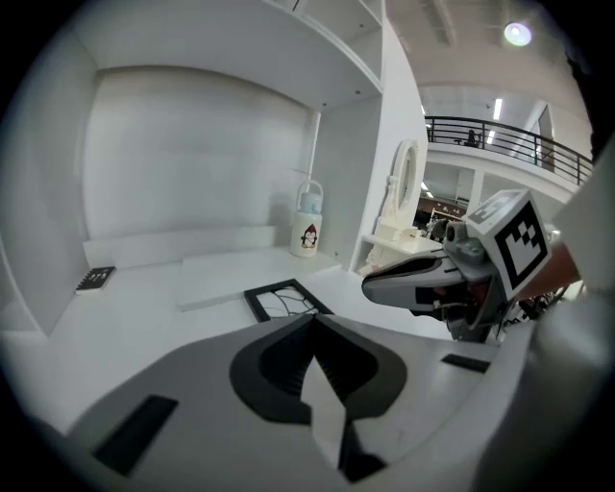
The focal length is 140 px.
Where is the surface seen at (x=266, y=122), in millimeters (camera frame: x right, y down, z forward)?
(-128, -369, 349)

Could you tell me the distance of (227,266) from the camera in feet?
1.04

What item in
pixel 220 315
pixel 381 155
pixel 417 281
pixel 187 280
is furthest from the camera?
pixel 381 155

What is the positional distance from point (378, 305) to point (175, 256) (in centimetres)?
51.3

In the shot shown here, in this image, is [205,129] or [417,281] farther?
[205,129]

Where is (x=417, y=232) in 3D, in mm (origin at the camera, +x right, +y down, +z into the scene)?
(1039, -128, 1208)

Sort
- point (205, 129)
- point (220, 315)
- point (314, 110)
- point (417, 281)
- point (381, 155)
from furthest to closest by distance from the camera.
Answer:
point (381, 155) > point (314, 110) > point (205, 129) > point (220, 315) > point (417, 281)

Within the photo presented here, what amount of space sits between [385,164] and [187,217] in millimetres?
1049

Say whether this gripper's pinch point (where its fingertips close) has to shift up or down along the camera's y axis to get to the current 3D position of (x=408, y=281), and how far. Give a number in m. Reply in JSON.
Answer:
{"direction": "up", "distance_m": 0.019}

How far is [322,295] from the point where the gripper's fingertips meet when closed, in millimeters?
198

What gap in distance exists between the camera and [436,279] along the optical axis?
4.04 inches

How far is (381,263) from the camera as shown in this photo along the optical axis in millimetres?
840

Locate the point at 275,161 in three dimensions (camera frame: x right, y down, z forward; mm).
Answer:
(-109, -267, 420)

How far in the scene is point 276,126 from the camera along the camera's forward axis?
14.61 inches

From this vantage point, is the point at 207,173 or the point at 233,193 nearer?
the point at 207,173

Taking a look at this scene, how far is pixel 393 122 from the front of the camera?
71.4cm

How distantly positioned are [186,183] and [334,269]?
465 mm

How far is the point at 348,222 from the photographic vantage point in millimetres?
399

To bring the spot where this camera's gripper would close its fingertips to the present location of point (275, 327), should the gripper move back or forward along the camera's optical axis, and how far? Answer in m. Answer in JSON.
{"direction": "back", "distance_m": 0.029}

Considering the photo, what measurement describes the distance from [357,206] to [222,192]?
0.37 meters

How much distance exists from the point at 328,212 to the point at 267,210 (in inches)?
7.81

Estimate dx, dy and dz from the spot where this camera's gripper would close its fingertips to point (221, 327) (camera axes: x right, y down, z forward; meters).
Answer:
(-0.139, 0.069, 0.071)

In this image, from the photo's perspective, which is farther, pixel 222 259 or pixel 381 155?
pixel 381 155

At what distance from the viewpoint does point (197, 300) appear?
0.20 metres

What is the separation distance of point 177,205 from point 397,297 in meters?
0.48

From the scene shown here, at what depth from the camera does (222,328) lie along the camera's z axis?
7.11 inches

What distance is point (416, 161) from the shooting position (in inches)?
41.13
